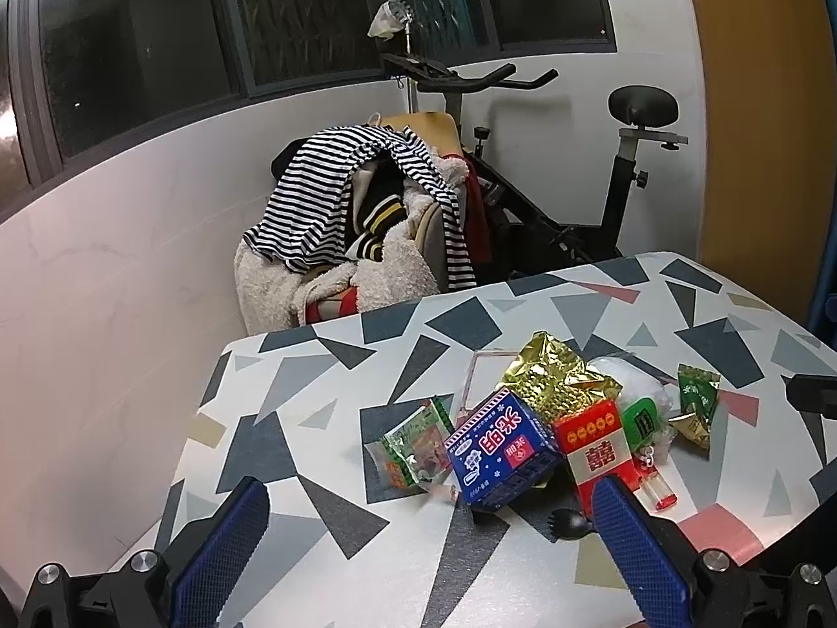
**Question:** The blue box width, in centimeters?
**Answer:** 9.0

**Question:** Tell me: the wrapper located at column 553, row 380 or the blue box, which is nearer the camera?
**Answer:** blue box

